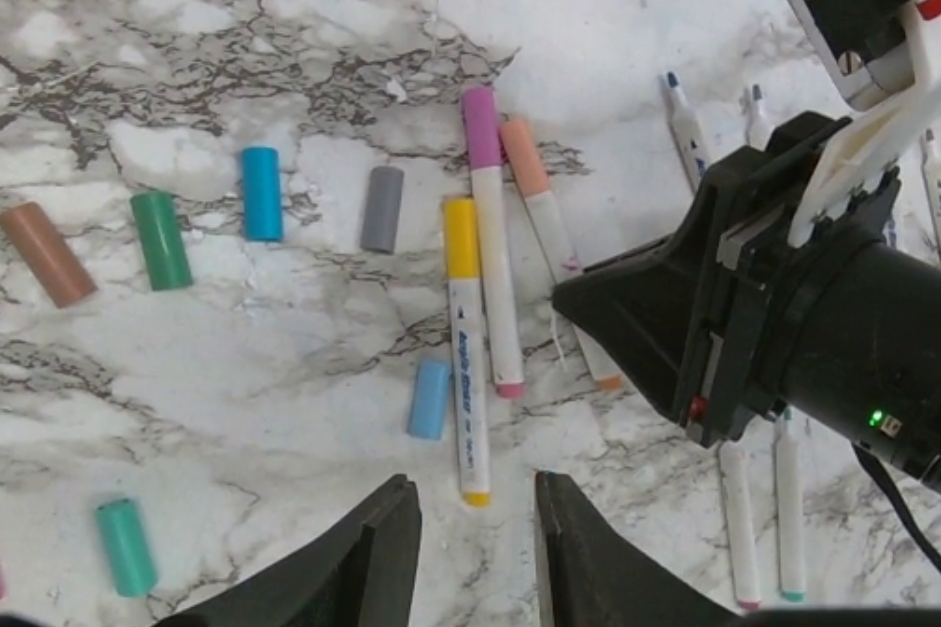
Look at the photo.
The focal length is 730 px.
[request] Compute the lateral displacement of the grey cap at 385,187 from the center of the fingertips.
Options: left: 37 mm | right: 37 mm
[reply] left: 37 mm
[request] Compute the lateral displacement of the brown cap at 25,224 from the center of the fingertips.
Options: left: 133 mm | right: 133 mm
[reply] left: 133 mm
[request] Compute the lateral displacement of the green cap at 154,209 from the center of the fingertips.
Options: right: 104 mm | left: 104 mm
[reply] left: 104 mm
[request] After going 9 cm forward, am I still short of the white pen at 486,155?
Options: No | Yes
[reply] Yes
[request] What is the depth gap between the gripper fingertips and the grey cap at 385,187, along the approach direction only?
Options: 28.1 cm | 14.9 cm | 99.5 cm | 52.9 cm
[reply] 14.9 cm
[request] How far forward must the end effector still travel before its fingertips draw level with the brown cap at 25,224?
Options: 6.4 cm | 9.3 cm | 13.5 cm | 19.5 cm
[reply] 9.3 cm
